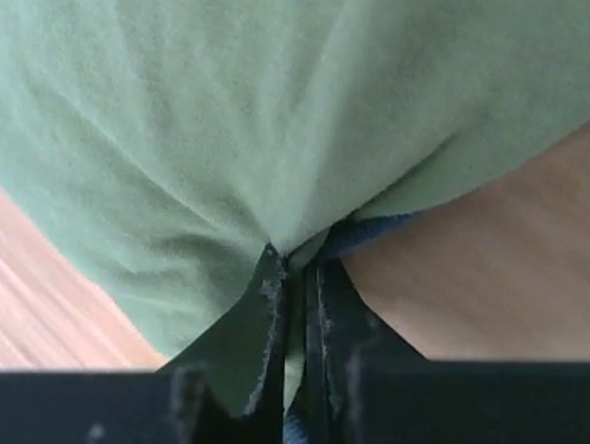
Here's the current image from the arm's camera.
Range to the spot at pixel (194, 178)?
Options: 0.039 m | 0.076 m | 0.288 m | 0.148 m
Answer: 0.148 m
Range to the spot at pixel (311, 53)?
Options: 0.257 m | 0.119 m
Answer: 0.119 m
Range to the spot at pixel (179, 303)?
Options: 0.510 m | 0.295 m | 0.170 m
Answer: 0.170 m
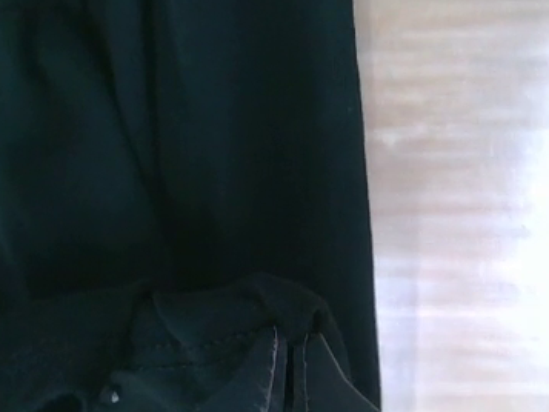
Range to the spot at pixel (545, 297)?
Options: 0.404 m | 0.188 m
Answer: 0.188 m
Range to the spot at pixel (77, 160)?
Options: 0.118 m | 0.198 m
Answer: 0.198 m
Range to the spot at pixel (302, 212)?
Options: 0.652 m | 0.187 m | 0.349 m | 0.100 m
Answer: 0.187 m
